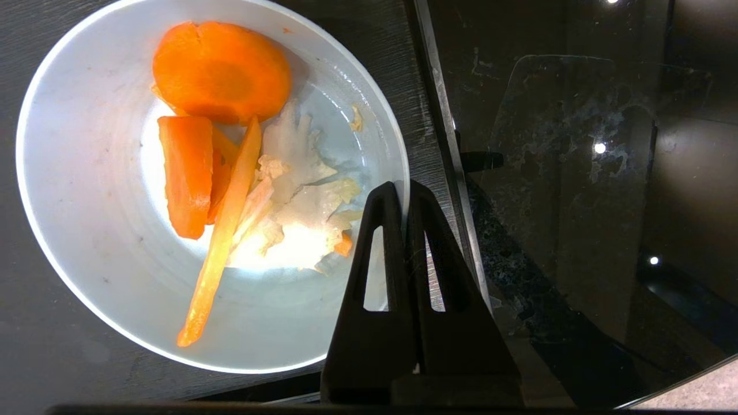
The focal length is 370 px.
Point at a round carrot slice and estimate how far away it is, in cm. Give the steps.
Position in the image: (221, 67)
Opposite edges: (155, 54), (289, 90)
Size in pixels = √((289 − 155)² + (90 − 54)²) = 139 px
Real size ≈ 4.7 cm
Depth = focal length × real size / size in pixels = 370 × 4.7 / 139 = 12.5 cm
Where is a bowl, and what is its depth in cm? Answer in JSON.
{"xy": [88, 147], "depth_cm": 13.1}
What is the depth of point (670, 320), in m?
0.181
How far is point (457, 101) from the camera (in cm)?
15.1
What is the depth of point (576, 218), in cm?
16.6
